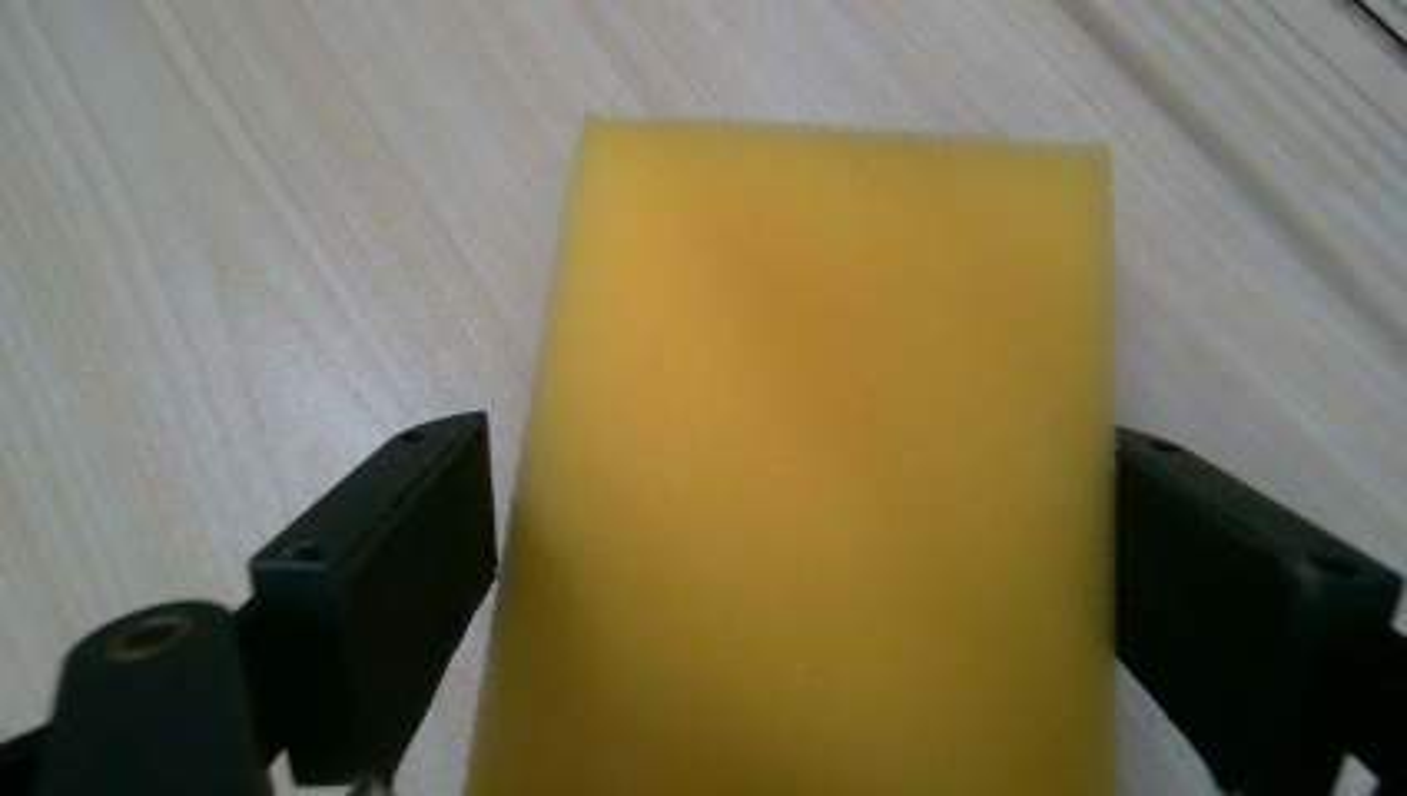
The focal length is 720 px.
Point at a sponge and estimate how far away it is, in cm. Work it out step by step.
Pixel: (814, 462)
Opposite edges: (522, 457), (1110, 457)
Size in pixels = 1110 - 522 = 588 px
Physical size: about 6.8 cm
Distance = focal length * physical size / size in pixels = 720 * 6.8 / 588 = 8.3 cm
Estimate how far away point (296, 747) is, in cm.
6.3
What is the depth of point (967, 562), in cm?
7.9
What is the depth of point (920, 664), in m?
0.077
